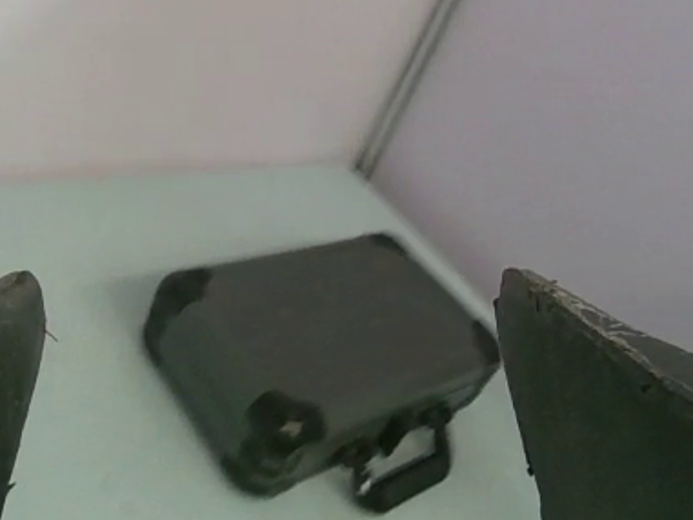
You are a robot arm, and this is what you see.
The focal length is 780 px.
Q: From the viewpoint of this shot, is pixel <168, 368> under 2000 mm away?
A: yes
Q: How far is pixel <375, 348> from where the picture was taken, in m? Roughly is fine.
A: about 0.76 m
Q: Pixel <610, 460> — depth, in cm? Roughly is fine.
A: about 10 cm
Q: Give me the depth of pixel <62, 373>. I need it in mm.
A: about 703 mm
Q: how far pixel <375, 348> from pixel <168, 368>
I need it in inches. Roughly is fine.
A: about 8 in
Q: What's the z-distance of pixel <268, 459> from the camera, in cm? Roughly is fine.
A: about 66 cm
